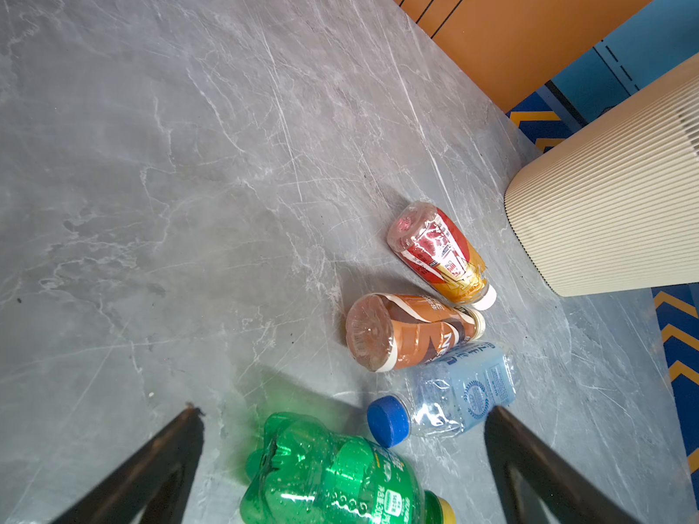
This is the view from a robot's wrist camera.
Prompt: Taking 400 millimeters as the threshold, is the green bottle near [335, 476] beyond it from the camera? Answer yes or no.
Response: No

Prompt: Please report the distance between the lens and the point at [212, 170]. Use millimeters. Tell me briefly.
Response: 246 millimeters.

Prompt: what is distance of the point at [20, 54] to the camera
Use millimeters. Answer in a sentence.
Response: The point at [20, 54] sits about 200 millimeters away.

